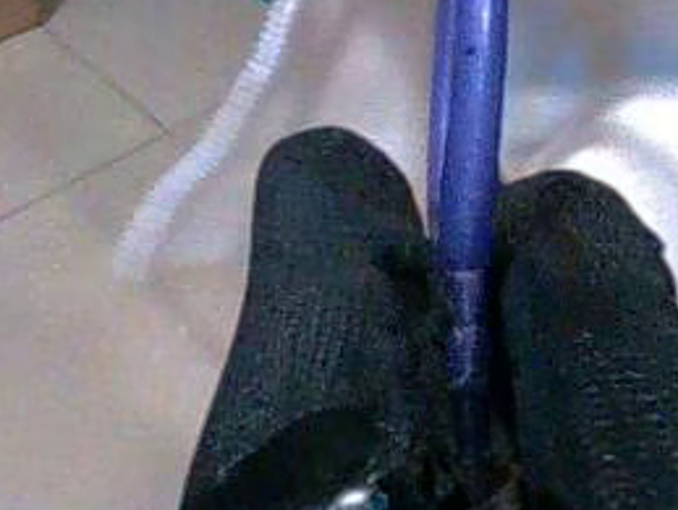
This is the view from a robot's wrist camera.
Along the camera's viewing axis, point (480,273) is 8.3 cm out.
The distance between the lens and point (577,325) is 6.9 cm.
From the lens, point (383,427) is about 6.3 cm away.
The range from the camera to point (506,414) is 7.6 cm.
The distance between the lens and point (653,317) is 7.0 cm.
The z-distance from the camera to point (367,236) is 7.8 cm.
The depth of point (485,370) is 7.9 cm.
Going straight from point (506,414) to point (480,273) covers 1.2 cm.
